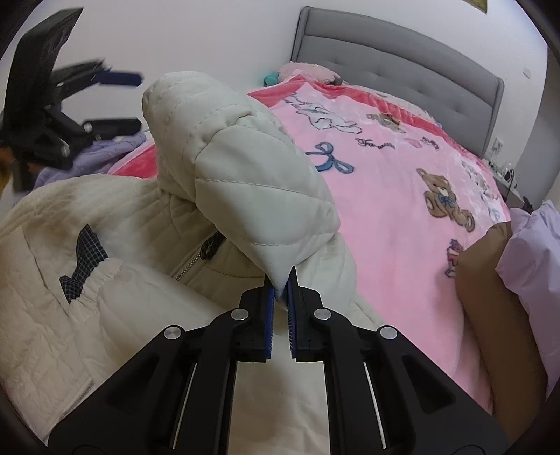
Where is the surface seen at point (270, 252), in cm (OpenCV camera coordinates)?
(-0.5, 1.4, 10.2)

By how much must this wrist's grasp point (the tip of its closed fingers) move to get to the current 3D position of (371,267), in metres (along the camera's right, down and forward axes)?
(0.128, 0.025, 0.152)

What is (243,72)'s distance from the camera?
3.138ft

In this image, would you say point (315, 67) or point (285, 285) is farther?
point (315, 67)

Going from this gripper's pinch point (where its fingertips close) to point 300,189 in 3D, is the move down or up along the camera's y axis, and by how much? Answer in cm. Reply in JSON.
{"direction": "up", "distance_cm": 5.5}

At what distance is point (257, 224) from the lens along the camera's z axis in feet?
0.323

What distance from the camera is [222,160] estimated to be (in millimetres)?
94

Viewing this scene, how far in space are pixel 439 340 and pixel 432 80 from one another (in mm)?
1499

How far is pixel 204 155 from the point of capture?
0.307 feet

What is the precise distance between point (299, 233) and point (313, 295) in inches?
1.34

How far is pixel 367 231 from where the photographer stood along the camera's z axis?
1.075ft

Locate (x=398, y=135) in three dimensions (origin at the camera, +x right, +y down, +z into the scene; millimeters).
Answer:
(444, -329, 670)

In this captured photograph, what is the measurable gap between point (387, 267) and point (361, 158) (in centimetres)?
31.5

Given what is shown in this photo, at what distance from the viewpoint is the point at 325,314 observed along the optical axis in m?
0.078

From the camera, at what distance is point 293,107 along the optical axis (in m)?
0.708

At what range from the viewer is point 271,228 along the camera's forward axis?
0.102 meters

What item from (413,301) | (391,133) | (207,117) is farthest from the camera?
(391,133)

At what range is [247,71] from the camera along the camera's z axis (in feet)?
3.224

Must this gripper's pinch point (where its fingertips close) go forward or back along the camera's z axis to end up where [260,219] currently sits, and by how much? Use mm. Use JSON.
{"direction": "back", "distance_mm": 30}

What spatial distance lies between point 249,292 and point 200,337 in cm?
3.3

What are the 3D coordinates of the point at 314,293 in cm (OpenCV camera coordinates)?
(1.6, 3.2, 9.5)

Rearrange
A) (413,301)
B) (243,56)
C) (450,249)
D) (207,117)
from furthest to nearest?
(243,56)
(450,249)
(413,301)
(207,117)

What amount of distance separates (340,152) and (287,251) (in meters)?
0.458

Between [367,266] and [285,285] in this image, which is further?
[367,266]

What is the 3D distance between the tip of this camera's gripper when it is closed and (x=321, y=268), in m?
0.030

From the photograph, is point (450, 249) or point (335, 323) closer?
point (335, 323)

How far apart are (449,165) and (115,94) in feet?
3.827
